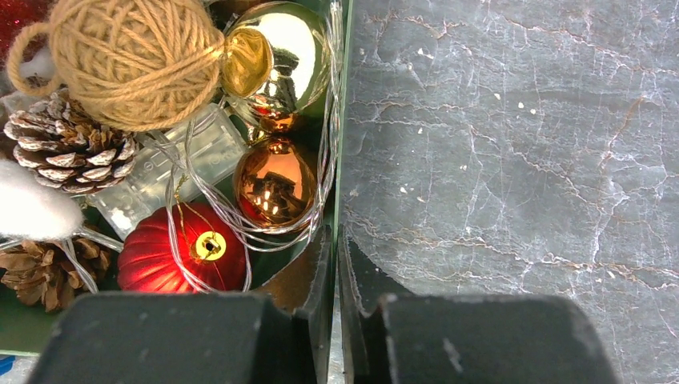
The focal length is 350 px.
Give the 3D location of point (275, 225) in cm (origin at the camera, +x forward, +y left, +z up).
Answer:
(14.6, 2.6, -1.3)

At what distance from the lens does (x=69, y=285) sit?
16.0 centimetres

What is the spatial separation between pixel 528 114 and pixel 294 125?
12.6 centimetres

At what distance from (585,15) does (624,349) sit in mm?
179

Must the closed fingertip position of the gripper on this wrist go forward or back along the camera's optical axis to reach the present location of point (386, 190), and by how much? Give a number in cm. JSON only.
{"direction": "forward", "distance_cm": 3.8}

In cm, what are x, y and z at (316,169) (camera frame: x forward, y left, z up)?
(15.1, 0.9, 1.1)

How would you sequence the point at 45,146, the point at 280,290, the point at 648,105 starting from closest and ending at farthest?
the point at 280,290 → the point at 45,146 → the point at 648,105

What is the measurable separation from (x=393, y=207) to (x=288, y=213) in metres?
0.066

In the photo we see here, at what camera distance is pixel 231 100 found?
0.470 ft

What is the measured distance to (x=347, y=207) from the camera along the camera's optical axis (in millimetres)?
188

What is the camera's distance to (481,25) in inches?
7.27

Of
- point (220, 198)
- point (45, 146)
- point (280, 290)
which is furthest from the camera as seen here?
point (220, 198)

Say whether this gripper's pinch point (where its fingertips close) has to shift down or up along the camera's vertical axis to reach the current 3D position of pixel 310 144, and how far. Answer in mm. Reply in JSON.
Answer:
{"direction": "up", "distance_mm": 40}

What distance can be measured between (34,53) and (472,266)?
8.64 inches

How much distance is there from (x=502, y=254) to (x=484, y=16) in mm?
128

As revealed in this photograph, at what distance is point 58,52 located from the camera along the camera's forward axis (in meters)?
0.114

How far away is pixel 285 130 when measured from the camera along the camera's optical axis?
0.152 metres

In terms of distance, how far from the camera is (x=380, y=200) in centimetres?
18.7

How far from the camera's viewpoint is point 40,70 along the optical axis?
138 millimetres

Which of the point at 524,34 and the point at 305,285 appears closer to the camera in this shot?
the point at 305,285

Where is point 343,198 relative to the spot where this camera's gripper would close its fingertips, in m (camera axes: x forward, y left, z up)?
(0.038, -0.004, 0.014)

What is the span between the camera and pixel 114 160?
0.140 meters

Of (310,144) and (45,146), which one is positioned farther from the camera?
(310,144)

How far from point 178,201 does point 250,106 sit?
0.189 feet

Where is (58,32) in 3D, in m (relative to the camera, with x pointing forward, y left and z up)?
(0.110, 0.090, 0.052)

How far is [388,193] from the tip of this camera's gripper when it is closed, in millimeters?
50
